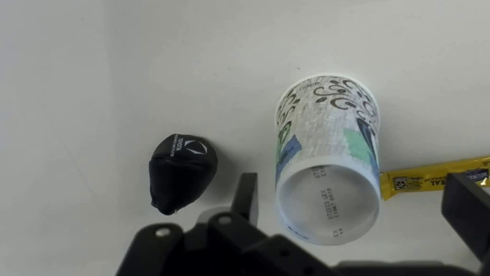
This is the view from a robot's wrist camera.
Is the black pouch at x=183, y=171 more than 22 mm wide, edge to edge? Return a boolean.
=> True
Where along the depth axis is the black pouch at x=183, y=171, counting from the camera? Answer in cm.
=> 27.3
